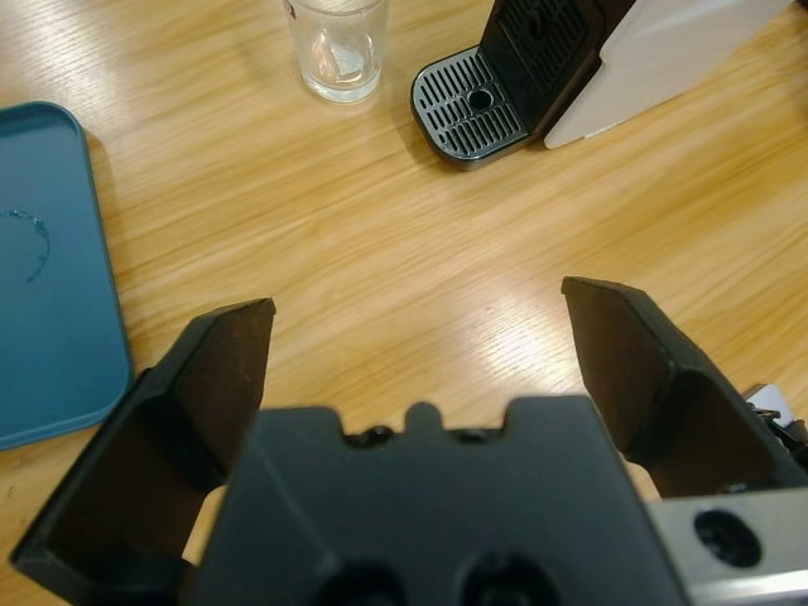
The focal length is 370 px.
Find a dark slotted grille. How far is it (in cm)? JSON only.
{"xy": [467, 131], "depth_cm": 29.2}
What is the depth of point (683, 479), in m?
0.077
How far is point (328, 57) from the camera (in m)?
0.261
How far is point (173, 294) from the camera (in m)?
0.272
